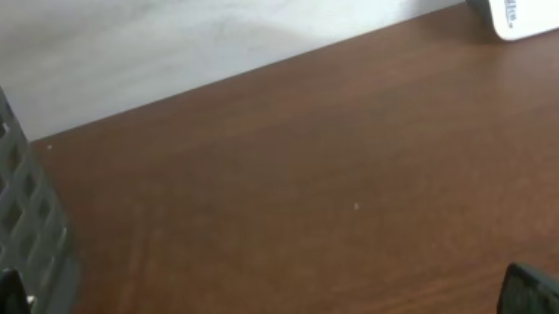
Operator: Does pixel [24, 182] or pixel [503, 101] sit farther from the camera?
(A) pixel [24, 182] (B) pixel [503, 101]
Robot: B
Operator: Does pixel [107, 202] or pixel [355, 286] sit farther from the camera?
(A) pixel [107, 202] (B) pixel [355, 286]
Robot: A
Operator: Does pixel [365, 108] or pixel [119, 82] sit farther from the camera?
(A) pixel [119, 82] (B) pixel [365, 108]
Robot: A
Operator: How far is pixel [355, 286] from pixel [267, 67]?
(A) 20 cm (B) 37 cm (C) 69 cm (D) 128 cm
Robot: B
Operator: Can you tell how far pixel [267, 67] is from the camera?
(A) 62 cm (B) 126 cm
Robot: A
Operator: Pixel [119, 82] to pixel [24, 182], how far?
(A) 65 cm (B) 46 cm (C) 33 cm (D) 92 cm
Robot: C
